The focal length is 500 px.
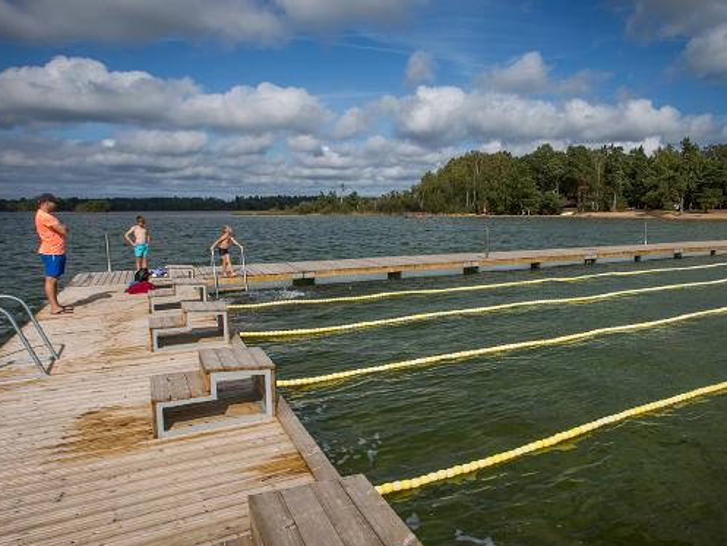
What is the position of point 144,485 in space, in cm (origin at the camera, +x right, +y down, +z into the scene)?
(-176, 170, 405)

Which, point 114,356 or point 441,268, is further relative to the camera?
point 441,268

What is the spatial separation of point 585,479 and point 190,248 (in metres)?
39.4

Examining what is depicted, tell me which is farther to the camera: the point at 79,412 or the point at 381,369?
the point at 381,369

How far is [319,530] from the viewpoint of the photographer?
2661 mm

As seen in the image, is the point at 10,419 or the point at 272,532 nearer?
the point at 272,532

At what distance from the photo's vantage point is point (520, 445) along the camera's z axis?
627cm

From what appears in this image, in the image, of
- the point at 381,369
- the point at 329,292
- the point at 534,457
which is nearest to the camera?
the point at 534,457

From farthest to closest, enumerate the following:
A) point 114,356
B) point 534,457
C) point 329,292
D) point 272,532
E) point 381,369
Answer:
point 329,292
point 381,369
point 114,356
point 534,457
point 272,532

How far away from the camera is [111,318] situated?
33.0 ft

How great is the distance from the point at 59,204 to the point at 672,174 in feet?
293

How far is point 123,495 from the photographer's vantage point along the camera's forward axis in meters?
3.91

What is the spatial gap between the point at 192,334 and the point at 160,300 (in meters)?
1.76

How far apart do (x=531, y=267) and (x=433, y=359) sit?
14.1m

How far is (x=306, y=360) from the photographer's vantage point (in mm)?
9582

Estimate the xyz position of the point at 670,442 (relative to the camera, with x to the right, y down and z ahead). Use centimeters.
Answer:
(396, 219, 637)

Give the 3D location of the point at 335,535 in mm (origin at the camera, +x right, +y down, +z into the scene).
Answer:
(-145, 1373, 2626)

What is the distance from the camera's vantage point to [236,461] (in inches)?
174

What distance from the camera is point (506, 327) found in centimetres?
1203

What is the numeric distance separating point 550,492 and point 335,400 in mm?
3422

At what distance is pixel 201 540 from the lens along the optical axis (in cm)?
339

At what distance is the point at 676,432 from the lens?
261 inches

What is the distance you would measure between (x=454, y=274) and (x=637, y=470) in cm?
1486
